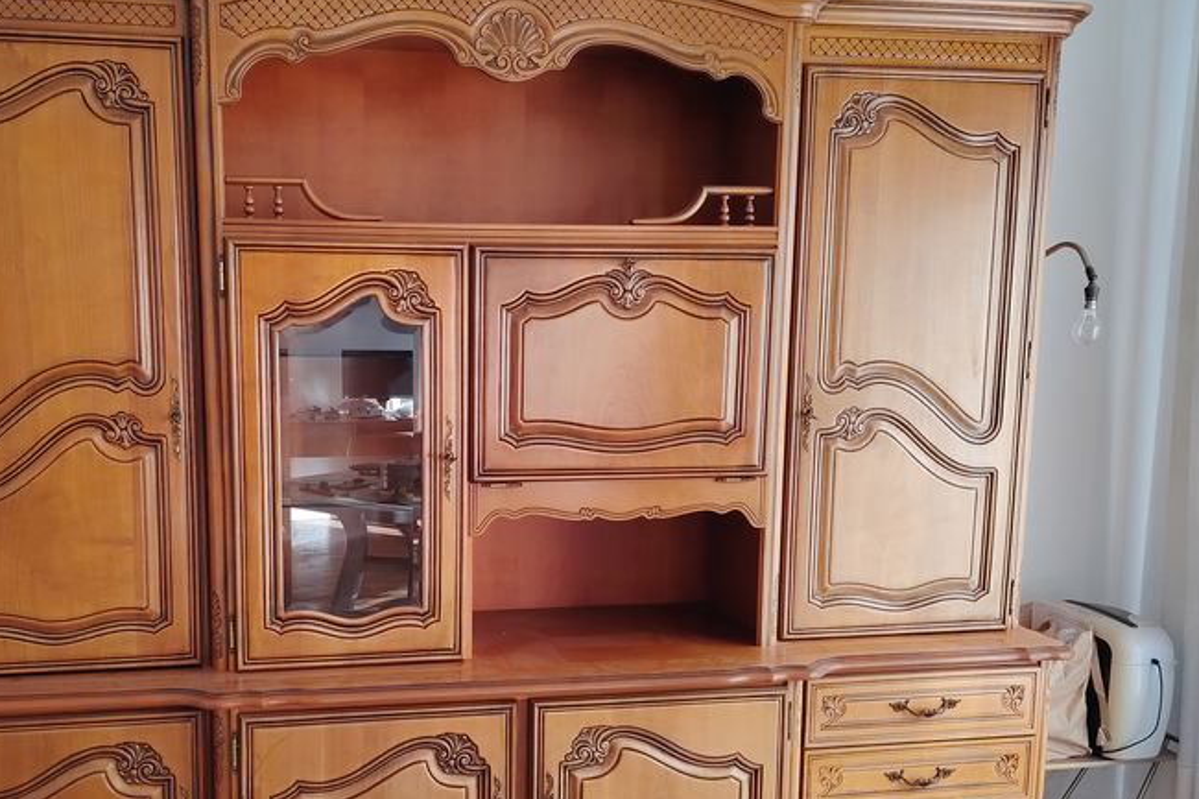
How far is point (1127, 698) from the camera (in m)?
3.289
